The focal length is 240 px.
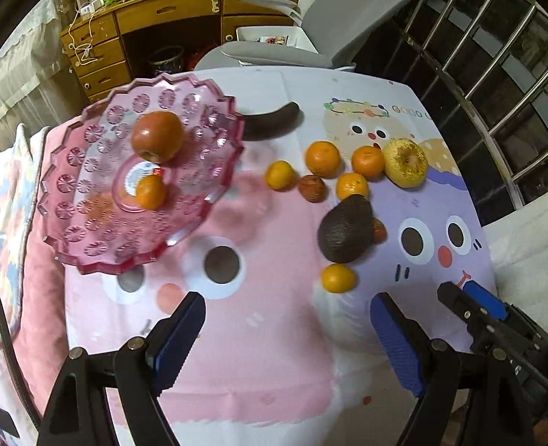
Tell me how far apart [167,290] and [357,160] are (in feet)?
0.923

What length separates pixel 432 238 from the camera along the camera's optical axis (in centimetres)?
28.9

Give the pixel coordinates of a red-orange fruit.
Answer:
[157,136]

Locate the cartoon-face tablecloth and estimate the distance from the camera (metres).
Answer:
[271, 355], 0.220 metres

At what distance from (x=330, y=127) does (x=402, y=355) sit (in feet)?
1.113

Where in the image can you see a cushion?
(3, 203)

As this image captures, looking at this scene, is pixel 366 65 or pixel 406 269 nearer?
pixel 406 269

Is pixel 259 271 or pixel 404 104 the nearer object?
pixel 259 271

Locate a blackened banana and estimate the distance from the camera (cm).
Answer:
(275,121), 30.3 cm

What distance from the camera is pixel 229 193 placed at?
28.4cm

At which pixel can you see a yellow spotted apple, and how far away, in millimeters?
(405,162), 276 millimeters

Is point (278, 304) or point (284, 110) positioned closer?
point (278, 304)

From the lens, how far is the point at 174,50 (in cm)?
110.7

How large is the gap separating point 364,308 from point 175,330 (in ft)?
0.738

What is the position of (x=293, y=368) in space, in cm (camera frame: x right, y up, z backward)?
(1.9, -15.3, -21.6)

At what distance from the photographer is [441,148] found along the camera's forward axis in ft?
1.200

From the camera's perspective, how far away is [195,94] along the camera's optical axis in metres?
0.273

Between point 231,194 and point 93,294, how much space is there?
0.719ft

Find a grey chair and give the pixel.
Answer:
[325, 22]

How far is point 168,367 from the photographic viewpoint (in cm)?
7.0

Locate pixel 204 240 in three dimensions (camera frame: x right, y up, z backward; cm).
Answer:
(-7.9, -1.9, -26.0)

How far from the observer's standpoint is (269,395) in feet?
0.665

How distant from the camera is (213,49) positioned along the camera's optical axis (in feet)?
2.414
